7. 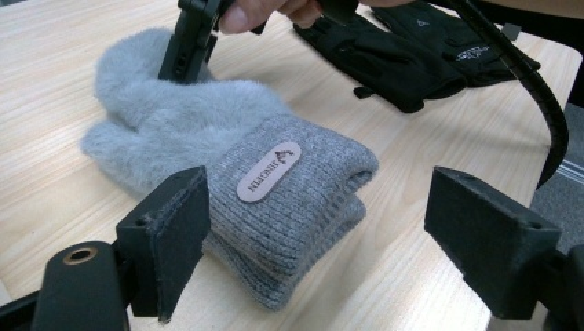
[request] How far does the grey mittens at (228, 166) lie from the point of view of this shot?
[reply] 0.145 metres
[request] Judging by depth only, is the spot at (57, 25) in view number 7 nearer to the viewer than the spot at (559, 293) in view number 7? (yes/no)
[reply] No
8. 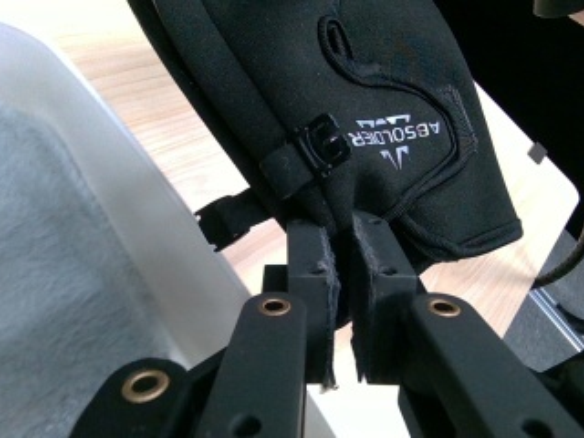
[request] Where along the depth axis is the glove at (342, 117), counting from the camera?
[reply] 0.107 metres
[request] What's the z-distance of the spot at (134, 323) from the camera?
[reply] 0.166 metres
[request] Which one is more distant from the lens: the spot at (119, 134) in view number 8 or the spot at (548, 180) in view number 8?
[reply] The spot at (548, 180) in view number 8
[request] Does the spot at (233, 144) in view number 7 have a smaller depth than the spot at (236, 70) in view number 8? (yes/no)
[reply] No
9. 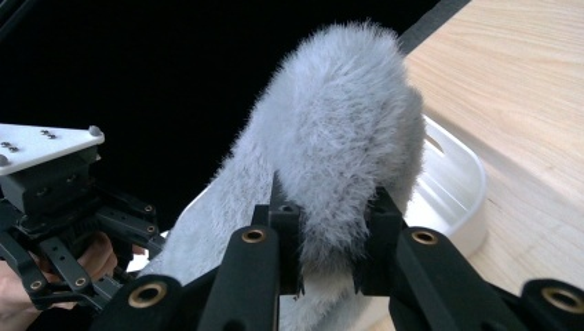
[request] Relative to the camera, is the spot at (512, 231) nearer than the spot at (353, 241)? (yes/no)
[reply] No
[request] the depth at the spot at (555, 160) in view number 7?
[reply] 0.250 metres
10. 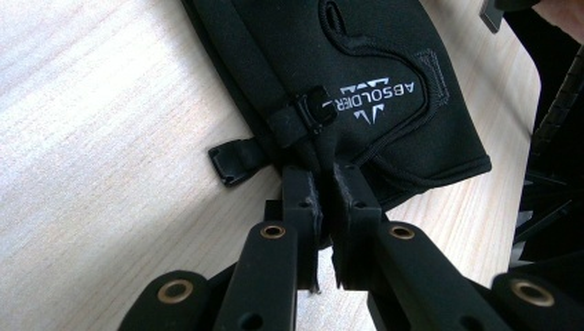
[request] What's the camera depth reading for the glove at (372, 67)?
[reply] 0.111 metres
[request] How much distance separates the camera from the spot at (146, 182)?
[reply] 0.091 metres
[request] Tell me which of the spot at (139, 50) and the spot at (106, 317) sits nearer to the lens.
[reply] The spot at (106, 317)
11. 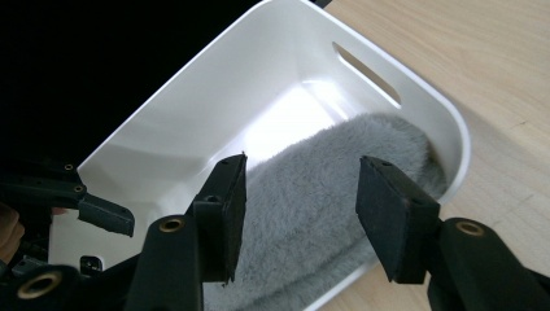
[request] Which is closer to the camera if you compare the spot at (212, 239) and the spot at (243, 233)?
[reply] The spot at (212, 239)
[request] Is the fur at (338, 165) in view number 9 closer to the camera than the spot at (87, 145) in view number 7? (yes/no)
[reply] Yes
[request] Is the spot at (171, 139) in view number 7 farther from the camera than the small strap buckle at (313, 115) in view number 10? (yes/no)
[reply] Yes
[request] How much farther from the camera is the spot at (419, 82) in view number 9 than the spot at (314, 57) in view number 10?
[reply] 0.281 metres
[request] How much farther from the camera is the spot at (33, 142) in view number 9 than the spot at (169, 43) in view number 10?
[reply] 0.096 metres
